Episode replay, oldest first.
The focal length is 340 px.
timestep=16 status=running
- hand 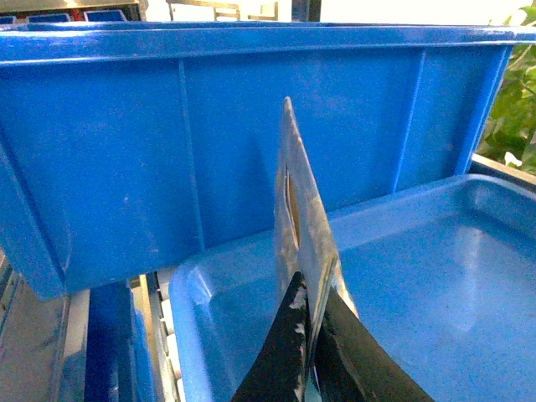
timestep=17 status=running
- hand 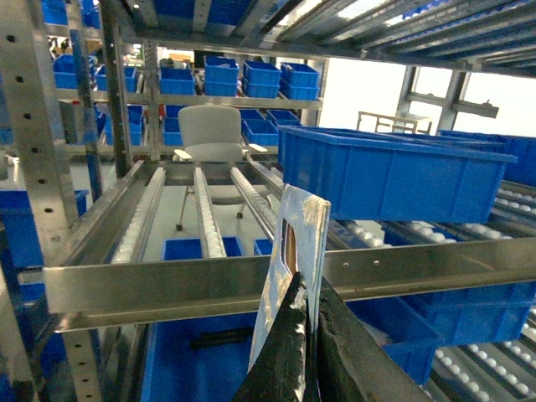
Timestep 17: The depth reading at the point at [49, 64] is 20.0 in.
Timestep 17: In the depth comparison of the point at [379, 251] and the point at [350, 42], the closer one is the point at [379, 251].
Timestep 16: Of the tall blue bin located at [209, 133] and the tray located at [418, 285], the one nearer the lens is the tall blue bin.
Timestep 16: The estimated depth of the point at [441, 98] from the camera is 12.8 in.
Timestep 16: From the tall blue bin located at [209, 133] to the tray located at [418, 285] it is 8.2 in.
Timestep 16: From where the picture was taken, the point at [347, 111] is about 11.1 in away.
